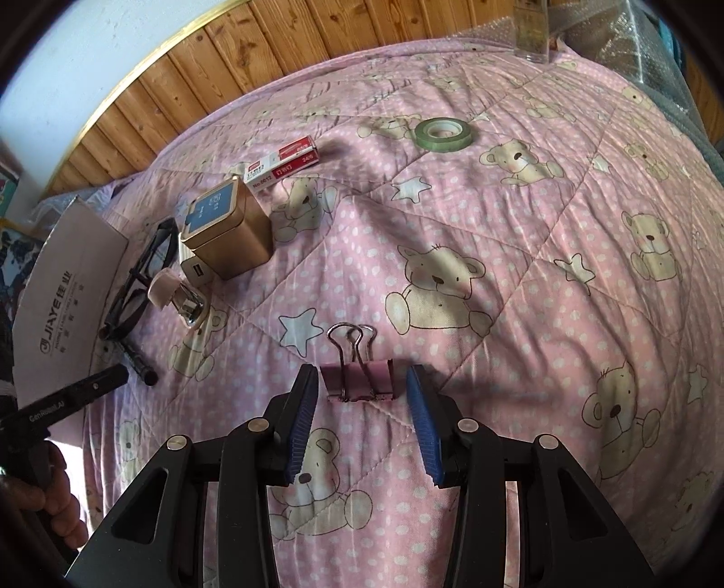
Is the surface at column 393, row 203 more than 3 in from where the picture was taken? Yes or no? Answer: Yes
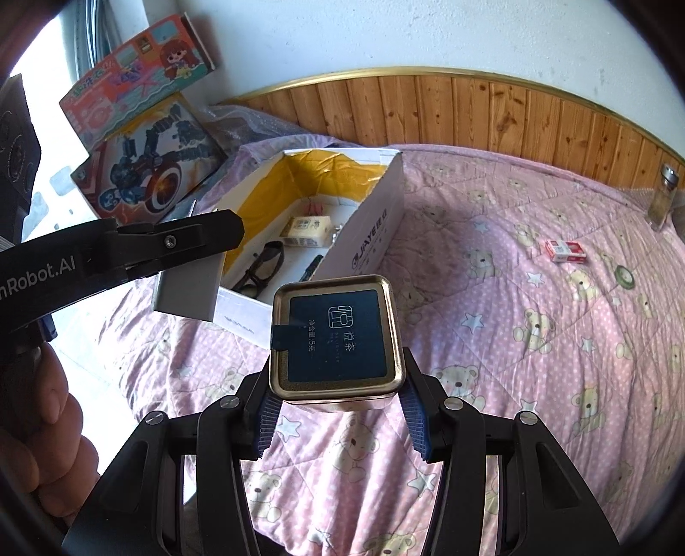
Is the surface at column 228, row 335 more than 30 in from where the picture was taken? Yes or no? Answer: No
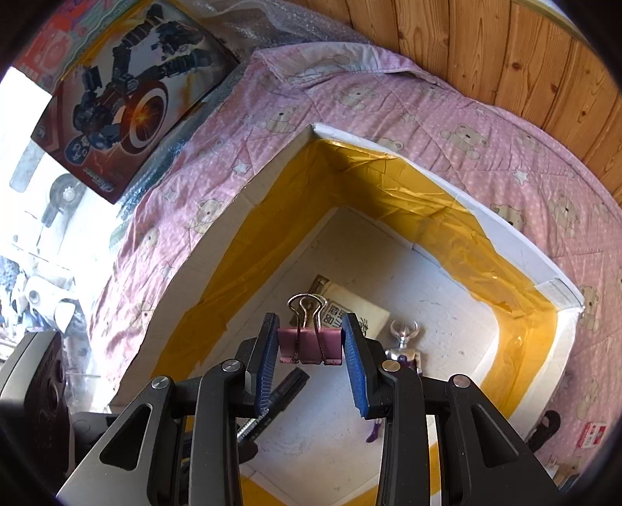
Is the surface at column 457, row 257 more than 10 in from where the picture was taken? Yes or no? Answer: No
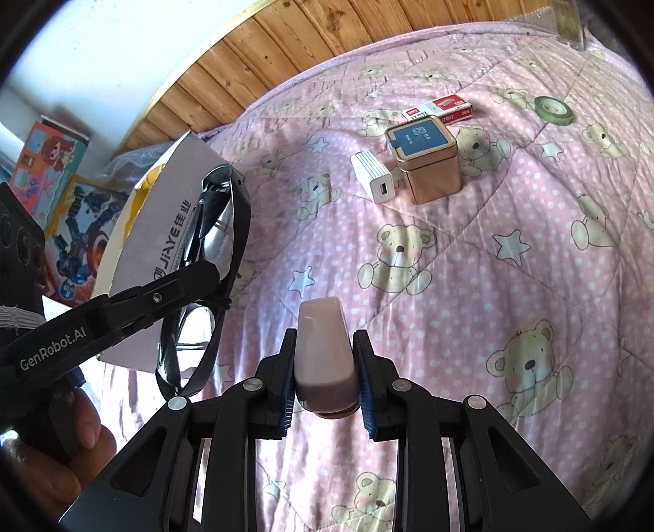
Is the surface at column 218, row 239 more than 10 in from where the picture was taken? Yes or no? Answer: No
